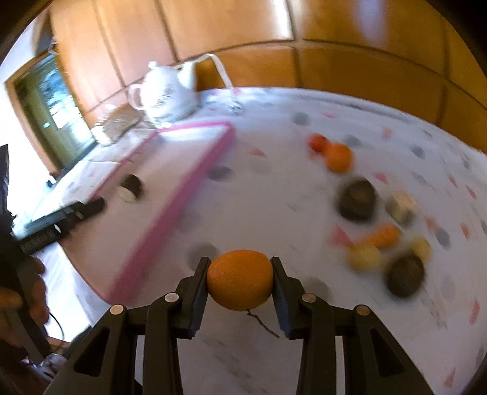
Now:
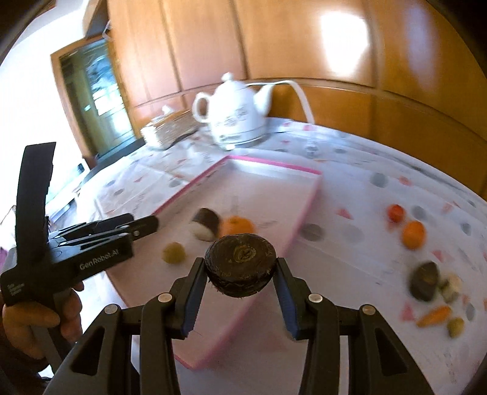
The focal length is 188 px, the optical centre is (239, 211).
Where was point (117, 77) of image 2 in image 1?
[69, 87]
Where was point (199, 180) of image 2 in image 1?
[131, 157]
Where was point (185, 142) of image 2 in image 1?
[129, 132]
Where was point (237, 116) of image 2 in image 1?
[165, 96]
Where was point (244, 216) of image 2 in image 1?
[165, 175]
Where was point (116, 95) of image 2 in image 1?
[73, 106]
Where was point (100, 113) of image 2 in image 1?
[60, 126]
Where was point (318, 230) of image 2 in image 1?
[228, 171]
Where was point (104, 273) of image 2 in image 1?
[66, 254]
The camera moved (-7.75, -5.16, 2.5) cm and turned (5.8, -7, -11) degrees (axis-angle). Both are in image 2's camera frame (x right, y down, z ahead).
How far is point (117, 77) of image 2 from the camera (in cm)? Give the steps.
Match in image 1: (69, 87)
Lens distortion: too large to triangulate
Depth: about 166.2 cm
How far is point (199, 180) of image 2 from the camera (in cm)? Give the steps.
Match in image 1: (131, 157)
Lens distortion: too large to triangulate
Depth: about 31.2 cm
